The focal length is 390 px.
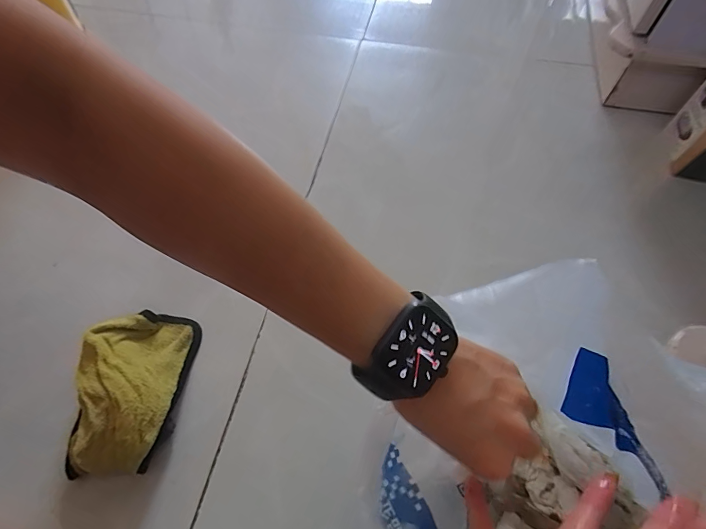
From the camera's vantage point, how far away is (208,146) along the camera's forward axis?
191mm

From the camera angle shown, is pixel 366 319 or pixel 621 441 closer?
pixel 366 319

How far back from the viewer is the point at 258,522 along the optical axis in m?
0.35

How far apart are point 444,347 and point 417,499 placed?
0.527 feet

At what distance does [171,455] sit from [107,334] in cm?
13.3

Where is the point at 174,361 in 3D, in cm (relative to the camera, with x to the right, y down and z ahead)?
(-18.4, 9.9, 40.1)

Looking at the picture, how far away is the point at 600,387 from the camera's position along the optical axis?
300 millimetres

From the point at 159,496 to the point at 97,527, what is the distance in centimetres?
5.6

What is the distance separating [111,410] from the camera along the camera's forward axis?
1.119ft

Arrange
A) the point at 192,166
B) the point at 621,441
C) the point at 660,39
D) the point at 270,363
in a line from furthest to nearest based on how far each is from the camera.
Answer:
the point at 660,39, the point at 270,363, the point at 621,441, the point at 192,166

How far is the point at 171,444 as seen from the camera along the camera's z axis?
14.66 inches

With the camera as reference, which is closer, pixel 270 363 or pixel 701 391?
pixel 701 391

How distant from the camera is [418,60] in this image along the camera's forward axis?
66.3 centimetres

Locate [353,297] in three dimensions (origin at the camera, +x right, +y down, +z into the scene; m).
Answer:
(0.000, 0.018, 0.211)

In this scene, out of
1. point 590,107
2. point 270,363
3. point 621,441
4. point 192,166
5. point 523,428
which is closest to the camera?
point 192,166

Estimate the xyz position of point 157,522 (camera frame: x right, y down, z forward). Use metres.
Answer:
(-0.173, 0.229, 0.345)

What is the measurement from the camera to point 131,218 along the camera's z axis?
0.20m

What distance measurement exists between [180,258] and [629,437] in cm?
34.1

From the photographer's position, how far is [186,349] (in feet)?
1.36

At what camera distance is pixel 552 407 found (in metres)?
0.32

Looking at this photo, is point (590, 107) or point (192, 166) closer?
point (192, 166)

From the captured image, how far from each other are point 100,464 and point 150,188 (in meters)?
0.28

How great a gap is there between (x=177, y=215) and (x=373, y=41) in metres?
0.61
